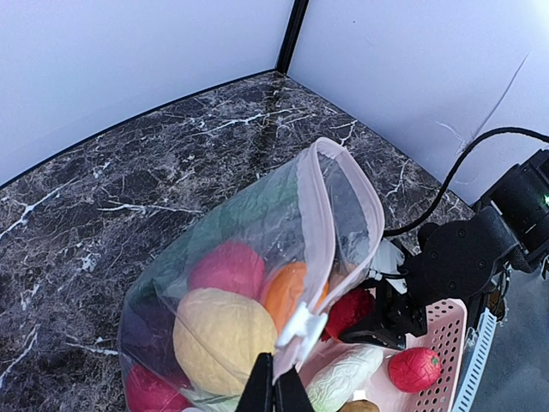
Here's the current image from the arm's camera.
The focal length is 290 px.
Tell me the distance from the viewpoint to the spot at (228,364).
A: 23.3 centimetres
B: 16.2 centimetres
B: 16.2 centimetres
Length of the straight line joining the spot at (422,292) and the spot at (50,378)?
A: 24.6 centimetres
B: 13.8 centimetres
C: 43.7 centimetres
C: 43.7 centimetres
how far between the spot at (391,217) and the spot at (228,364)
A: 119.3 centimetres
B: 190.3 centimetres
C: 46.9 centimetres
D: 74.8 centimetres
C: 46.9 centimetres
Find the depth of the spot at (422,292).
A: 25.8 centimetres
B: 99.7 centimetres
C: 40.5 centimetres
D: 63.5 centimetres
A: 25.8 centimetres
